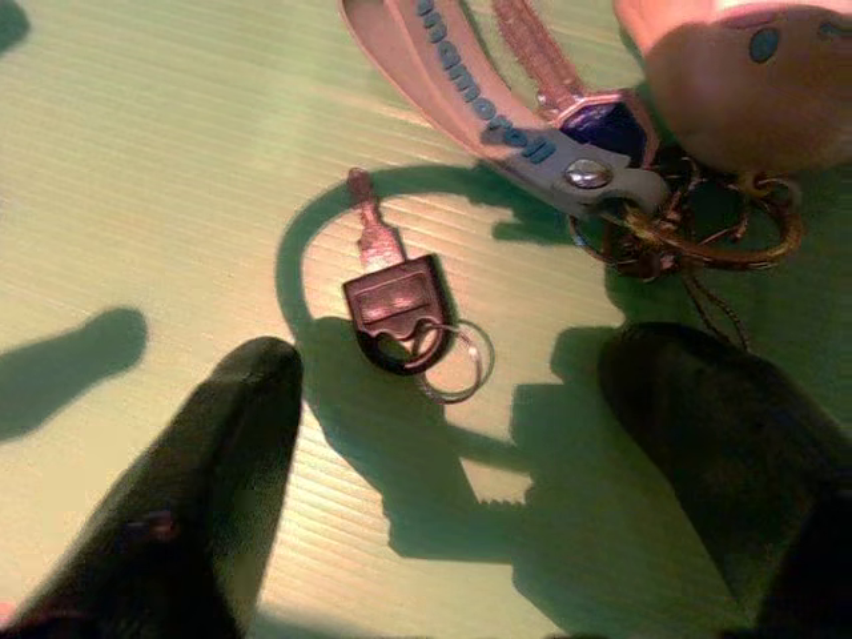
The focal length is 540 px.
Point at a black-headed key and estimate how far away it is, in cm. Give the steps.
Location: (397, 300)
Endpoints: (359, 170), (418, 373)
Size in the image = √((418 - 359)² + (373 - 170)²) = 211 px
Actual size ≈ 4.5 cm
Distance from the camera = focal length · actual size / size in the image = 540 · 4.5 / 211 = 11.5 cm
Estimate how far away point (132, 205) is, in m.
0.124
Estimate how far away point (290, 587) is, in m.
0.120
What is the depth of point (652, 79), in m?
0.094
